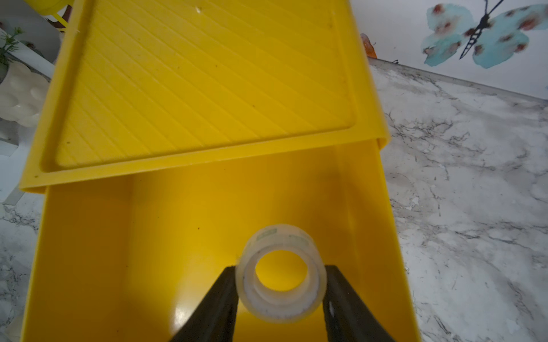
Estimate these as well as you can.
[request] Point 126,146 or point 469,325, which one's closer? Answer in a sentence.
[reply] Point 126,146 is closest.
[request] Along the viewing direction, how far away is point 403,300? Tell me briefly.
[reply] 8.7 cm or so.
[request] I'm trying to figure out if point 427,153 or point 183,225 is closer to the camera. Which? Answer in a sentence.
[reply] Point 183,225 sits closer.
[request] Depth estimate for point 50,289, please. Tell me briefly.
[reply] 10.0 cm from the camera.
[request] Could you work out the distance between point 50,289 and point 469,325? Answer in a sentence.
[reply] The distance is about 40.4 cm.
[request] quick q: point 469,65 under 16 cm from the cam?
[reply] no
